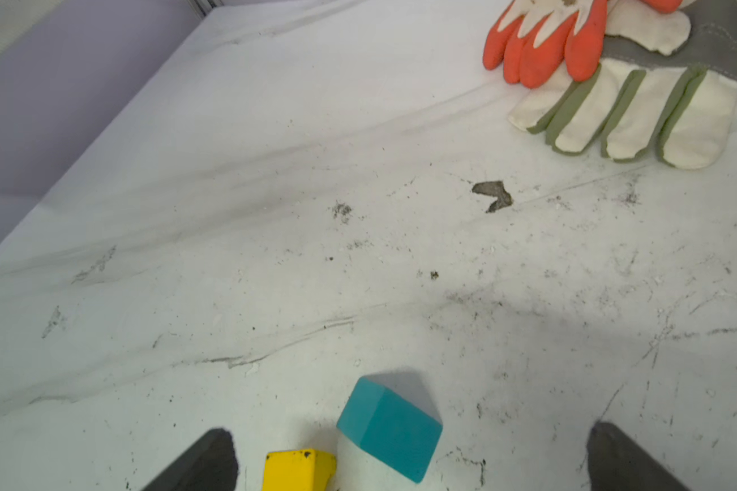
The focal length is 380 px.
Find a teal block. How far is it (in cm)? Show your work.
Location: (390, 435)
Endpoints: (347, 401), (432, 454)
Size in the image = √((432 − 347)² + (454 − 401)²) = 100 px
Actual size ≈ 5.4 cm
Depth = focal length × actual size ÷ size in the image = 380 × 5.4 ÷ 100 = 20.5 cm
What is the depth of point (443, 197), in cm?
29.3
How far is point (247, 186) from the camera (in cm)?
36.4
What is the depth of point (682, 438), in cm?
18.1
